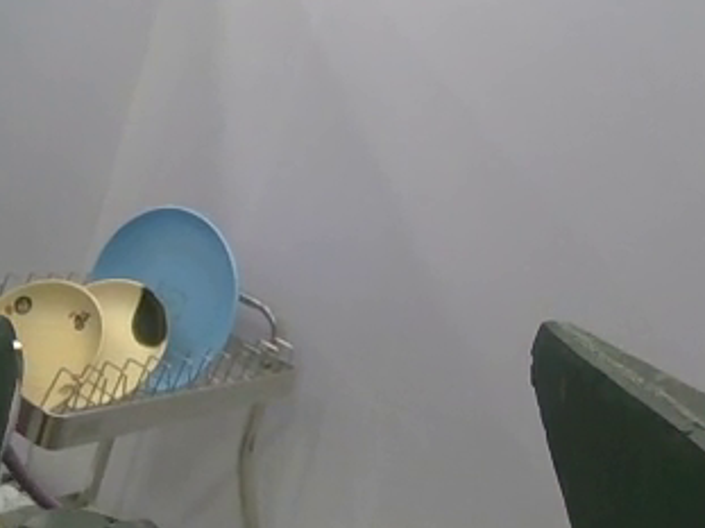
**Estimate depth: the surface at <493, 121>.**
982 millimeters

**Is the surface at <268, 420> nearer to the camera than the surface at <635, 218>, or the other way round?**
the surface at <635, 218>

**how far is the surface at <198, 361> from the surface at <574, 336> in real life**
776 millimeters

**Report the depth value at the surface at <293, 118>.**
1092 millimeters

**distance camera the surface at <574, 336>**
139 millimeters

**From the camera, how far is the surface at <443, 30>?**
1005 millimeters

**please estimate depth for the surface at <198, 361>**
886 millimeters

